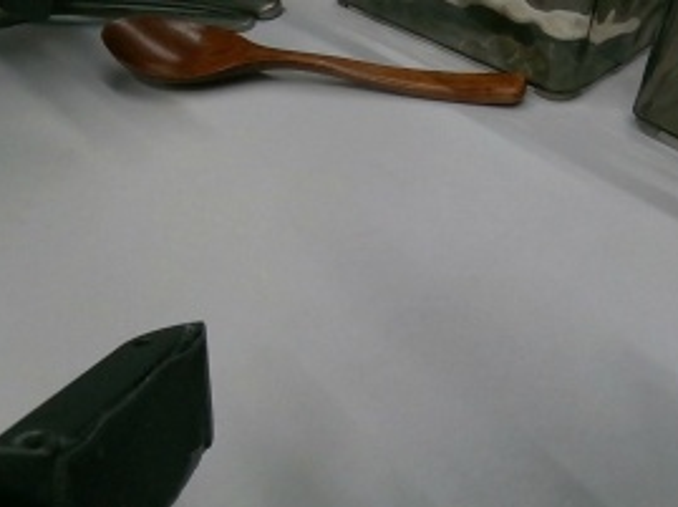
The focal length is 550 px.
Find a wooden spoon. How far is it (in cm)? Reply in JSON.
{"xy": [175, 51], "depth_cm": 22.8}
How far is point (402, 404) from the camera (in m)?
0.134
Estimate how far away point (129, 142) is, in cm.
21.3
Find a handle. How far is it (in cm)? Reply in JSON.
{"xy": [490, 89], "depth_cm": 20.9}
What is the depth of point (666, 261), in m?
0.158
